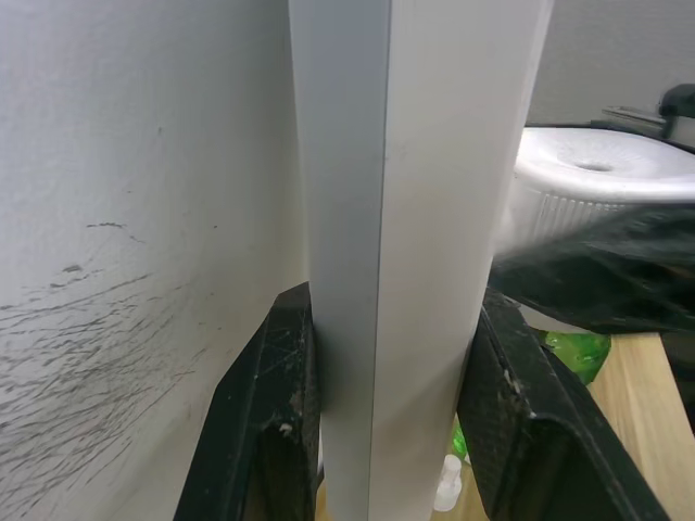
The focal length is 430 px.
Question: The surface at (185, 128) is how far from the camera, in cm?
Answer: The surface at (185, 128) sits about 9 cm away.

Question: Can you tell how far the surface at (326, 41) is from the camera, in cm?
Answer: 5 cm from the camera.

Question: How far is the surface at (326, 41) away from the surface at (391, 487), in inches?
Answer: Just about 3 in.

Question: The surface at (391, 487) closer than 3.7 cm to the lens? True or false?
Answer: False.

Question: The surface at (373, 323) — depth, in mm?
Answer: It's about 65 mm away.

